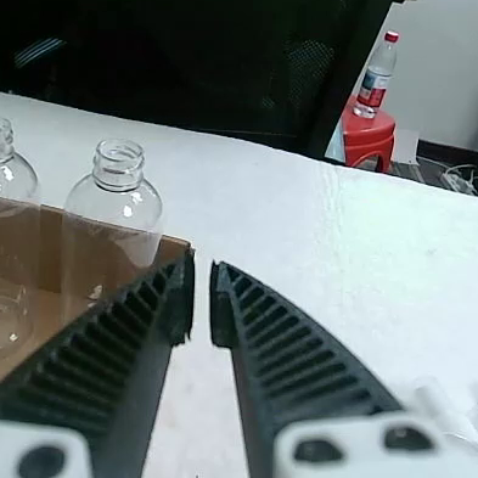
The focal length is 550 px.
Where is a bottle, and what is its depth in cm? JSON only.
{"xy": [380, 69], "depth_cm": 135.5}
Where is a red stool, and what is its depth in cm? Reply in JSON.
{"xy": [369, 138], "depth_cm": 140.3}
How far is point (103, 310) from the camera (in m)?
0.112
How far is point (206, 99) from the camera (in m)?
0.629
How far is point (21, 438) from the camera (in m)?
0.074
